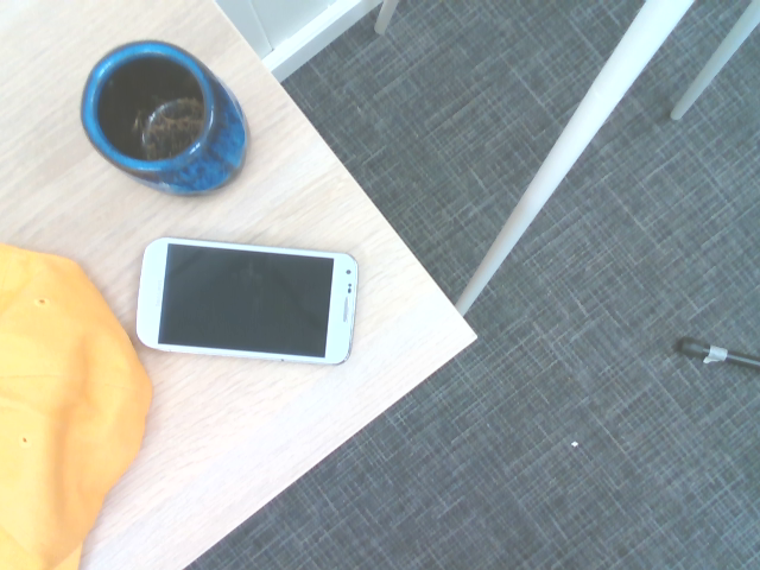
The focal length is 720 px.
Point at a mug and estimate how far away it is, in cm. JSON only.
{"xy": [162, 119], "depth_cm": 42.7}
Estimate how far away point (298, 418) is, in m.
0.43
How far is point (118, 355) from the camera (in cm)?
39.1
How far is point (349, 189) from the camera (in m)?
0.43
